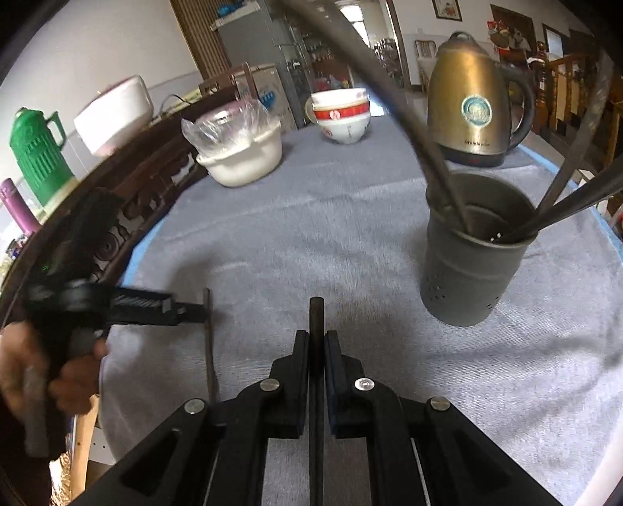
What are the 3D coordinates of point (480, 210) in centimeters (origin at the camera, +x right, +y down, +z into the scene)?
(13.0, -3.6, 15.5)

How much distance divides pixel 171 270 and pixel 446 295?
35.1 centimetres

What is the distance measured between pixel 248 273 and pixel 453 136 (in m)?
0.367

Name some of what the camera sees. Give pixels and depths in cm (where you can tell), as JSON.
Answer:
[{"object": "green flask", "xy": [36, 151]}, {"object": "golden kettle", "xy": [472, 107], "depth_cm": 25.6}, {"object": "carved wooden rail", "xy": [122, 215], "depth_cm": 40.0}, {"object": "dark metal utensil holder", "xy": [468, 267], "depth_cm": 12.1}]

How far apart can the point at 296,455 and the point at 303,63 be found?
12.343 ft

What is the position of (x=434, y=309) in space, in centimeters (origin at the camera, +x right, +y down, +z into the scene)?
(9.9, 4.4, 17.6)

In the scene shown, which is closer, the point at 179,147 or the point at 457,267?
the point at 457,267

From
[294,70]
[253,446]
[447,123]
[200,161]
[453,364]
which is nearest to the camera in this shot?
[253,446]

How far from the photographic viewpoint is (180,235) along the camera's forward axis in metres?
0.392

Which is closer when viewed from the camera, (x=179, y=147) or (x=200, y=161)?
(x=200, y=161)

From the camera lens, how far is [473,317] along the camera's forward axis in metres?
0.153

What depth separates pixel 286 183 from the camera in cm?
40.8

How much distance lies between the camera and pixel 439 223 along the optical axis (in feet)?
0.410

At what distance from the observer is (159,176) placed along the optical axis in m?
0.488

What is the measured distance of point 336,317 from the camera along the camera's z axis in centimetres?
20.7

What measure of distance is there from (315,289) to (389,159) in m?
0.279

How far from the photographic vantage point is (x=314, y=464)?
8.2 cm

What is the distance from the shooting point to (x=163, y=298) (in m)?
0.153
